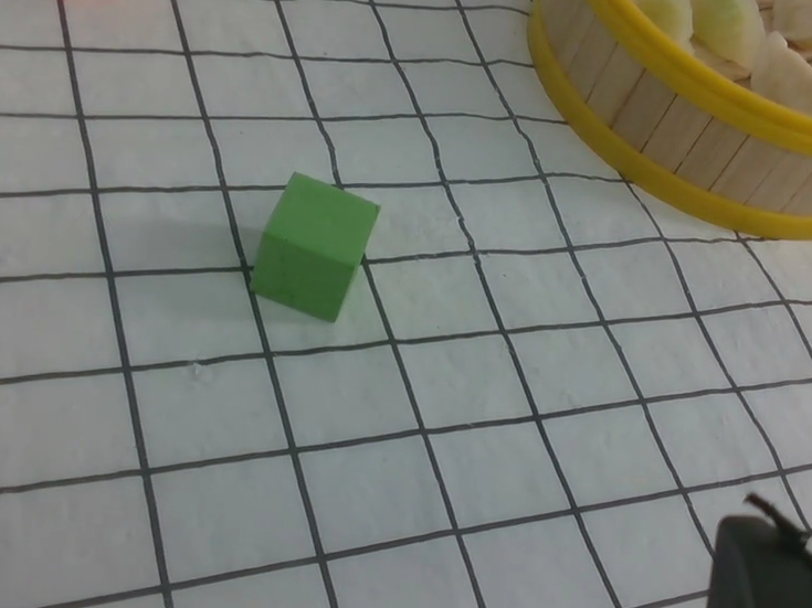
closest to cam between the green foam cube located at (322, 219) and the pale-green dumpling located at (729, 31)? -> The green foam cube.
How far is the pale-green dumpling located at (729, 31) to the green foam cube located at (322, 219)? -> ~24.2 cm.
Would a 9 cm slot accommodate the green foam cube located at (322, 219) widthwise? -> Yes.
